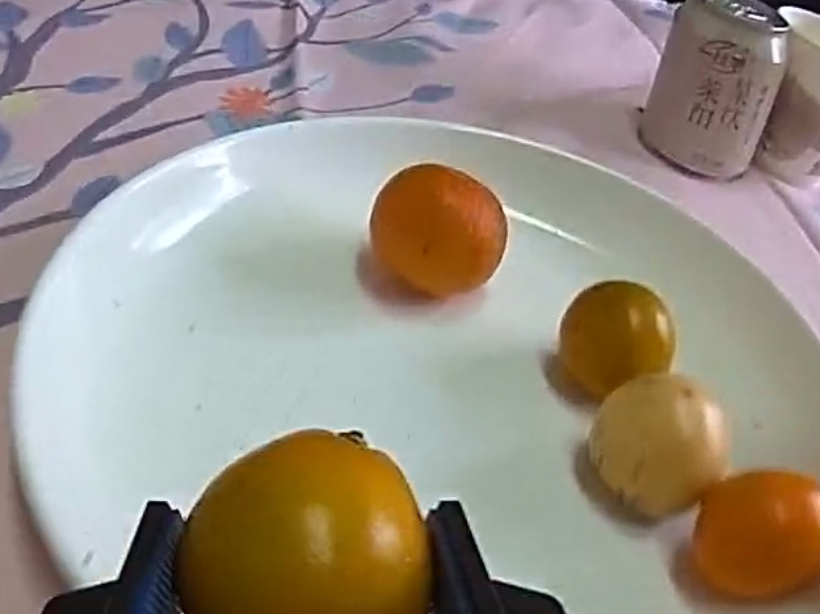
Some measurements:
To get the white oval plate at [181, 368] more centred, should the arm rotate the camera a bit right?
no
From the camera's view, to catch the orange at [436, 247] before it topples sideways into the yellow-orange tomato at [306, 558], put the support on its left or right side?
left
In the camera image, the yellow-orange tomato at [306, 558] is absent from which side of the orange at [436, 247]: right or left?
right
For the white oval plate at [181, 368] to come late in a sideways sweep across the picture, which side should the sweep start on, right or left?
right
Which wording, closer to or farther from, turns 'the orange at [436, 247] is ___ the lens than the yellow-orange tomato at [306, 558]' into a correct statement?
farther from
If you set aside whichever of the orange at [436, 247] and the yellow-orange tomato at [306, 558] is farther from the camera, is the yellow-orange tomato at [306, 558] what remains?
yes
